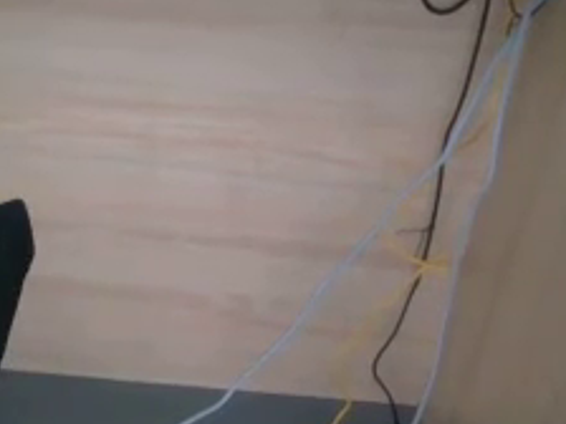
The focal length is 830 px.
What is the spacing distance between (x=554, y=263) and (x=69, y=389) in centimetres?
85.5

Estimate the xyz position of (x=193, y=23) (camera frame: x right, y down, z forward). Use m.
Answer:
(-0.096, -0.206, 0.931)

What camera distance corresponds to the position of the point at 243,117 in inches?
39.53

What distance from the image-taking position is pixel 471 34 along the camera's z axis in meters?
0.916

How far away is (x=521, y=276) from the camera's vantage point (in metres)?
0.833

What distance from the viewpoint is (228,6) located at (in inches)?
36.04

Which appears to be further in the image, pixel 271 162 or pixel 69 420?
pixel 69 420

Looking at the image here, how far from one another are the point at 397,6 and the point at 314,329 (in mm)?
522

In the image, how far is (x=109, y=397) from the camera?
1.317 metres

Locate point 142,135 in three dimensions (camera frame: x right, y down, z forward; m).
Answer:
(-0.168, -0.094, 1.030)

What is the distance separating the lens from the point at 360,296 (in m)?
1.185

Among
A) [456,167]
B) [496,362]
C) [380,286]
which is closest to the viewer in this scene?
[496,362]

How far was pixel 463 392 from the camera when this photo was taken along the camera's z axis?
3.370 ft

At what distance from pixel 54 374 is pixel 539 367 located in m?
0.853

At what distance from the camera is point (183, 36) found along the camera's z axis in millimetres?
941

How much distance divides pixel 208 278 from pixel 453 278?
1.120ft

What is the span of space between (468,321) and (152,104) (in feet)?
1.546

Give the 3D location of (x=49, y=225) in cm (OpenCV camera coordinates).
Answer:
(-31.4, 1.9, 114.2)

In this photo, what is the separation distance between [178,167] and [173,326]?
30.6cm

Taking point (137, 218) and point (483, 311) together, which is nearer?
point (483, 311)

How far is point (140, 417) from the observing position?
1293 millimetres

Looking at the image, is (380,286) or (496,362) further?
(380,286)

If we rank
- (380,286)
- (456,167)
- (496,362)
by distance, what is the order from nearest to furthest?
(496,362) → (456,167) → (380,286)
